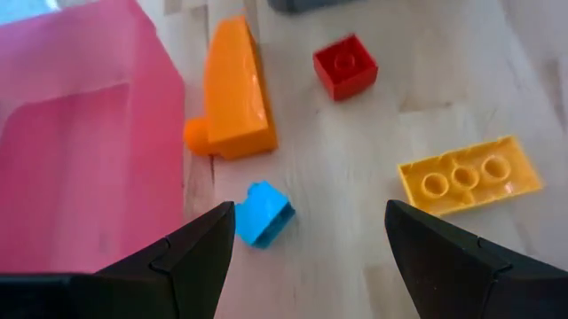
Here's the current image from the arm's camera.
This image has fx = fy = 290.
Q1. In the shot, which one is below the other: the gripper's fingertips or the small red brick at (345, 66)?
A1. the gripper's fingertips

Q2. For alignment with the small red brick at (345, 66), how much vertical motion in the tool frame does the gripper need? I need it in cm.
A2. 5.1 up

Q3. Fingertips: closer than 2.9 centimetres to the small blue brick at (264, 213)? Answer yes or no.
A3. no

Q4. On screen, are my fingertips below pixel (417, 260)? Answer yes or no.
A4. no

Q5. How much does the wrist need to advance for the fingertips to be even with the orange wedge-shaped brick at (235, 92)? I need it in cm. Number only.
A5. 8.9

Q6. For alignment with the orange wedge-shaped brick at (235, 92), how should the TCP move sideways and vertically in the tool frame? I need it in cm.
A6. 4.3 to the left, then 3.5 up

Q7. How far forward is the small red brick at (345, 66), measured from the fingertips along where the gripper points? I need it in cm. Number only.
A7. 10.1

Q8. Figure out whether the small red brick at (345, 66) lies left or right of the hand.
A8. right

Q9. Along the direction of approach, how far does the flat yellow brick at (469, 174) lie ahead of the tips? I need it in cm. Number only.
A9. 4.5

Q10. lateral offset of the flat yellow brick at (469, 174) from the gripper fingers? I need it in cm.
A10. 8.8 to the right

